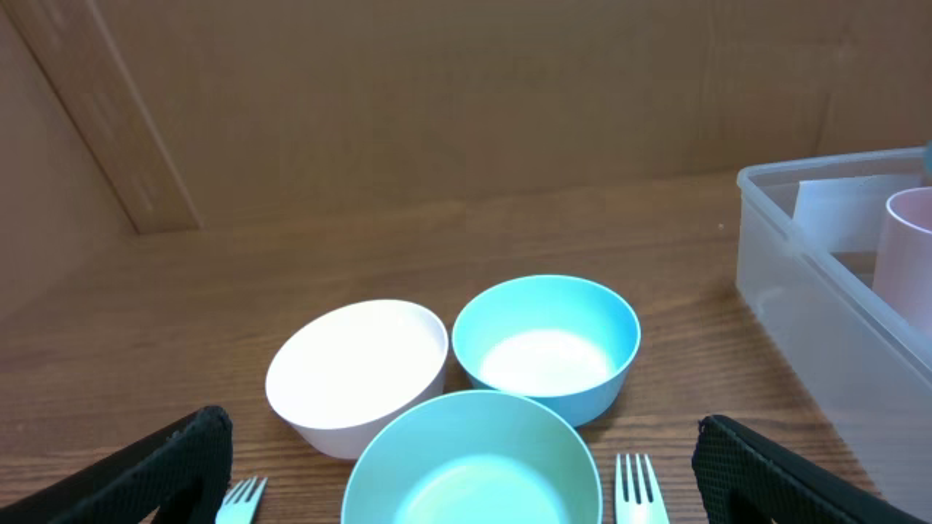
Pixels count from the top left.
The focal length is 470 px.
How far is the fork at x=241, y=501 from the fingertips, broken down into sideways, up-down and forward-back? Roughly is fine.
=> Go 5 in to the left, 7 in down and 4 in forward.
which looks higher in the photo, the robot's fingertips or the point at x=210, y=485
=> The robot's fingertips are higher in the photo.
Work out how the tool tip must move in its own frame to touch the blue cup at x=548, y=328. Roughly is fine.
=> Measured from the fingertips in the gripper's frame, the blue cup at x=548, y=328 lies 2 in to the right, 5 in down and 9 in forward.
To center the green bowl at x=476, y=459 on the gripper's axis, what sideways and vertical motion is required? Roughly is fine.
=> You'd go 0 in to the right and 6 in down.
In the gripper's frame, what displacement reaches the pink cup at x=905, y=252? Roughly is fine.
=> Using the gripper's own axes, the move from the fingertips to the pink cup at x=905, y=252 is 10 in to the right, 2 in down and 7 in forward.
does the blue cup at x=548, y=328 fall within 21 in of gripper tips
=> yep
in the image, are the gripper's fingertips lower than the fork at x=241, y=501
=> Nope.
